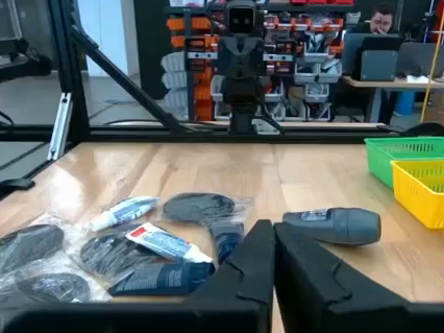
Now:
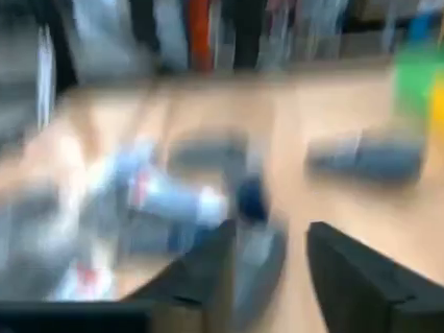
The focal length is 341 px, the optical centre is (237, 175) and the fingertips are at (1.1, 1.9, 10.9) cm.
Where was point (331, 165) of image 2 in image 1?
[306, 226]
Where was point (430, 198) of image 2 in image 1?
[386, 260]
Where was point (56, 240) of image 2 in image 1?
[59, 270]
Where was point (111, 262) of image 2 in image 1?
[106, 296]
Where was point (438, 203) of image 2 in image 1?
[392, 264]
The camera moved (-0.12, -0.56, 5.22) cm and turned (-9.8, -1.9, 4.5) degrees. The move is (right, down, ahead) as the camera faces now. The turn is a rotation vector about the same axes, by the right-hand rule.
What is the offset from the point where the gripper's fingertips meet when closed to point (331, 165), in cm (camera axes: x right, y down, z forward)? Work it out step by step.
Match in image 1: (306, 226)
Lens distortion: small, but there's too little parallax to triangulate reliably
Depth ≈ 35.2 cm
Right of the camera = (x − centre x) × depth / focal length = (331 − 237) × 35.2 / 341 = 9.7 cm
Down from the camera = (y − centre y) × depth / focal length = (165 − 175) × 35.2 / 341 = -1.0 cm
Offset = (right, down, depth) − fingertips = (9.7, -1.0, 35.2) − (1.1, 1.9, 10.9) = (8.6, -2.9, 24.3) cm
Would closing now pinch that exact spot? no
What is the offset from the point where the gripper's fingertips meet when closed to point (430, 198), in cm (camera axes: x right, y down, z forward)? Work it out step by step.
Match in image 1: (386, 260)
Lens distortion: small
Corrected for the turn = (386, 260) rotated by (9.8, 1.9, -4.5) degrees = (400, 189)
Disparity in x = 400 − 430 = -30 px
Pixels from centre = 400 − 237 = 163 px
Depth = (focal length × move right − pixels from centre × move ahead) / disparity = (341 × (-0.12) − 163 × 5.22) / (-30) = (-40.92 − 850.86) / (-30) = -891.78 / (-30) = 29.7 cm
Right of the camera ≈ 17.0 cm
Down from the camera ≈ 2.1 cm
Offset = (right, down, depth) − fingertips = (17.0, 2.1, 29.7) − (1.1, 1.9, 10.9) = (15.9, 0.2, 18.8) cm
Would closing now pinch that exact spot? no
